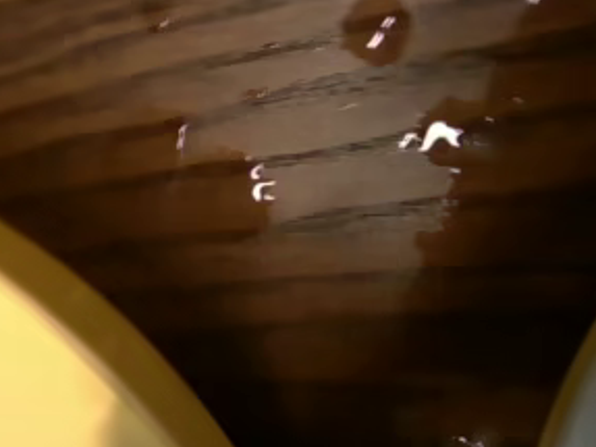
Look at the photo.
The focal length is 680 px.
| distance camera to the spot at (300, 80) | 0.110 meters. |
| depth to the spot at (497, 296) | 0.109 meters. |
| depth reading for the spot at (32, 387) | 0.118 meters. |
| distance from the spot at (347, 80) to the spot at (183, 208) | 0.035 meters. |
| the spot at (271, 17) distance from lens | 0.109 meters. |
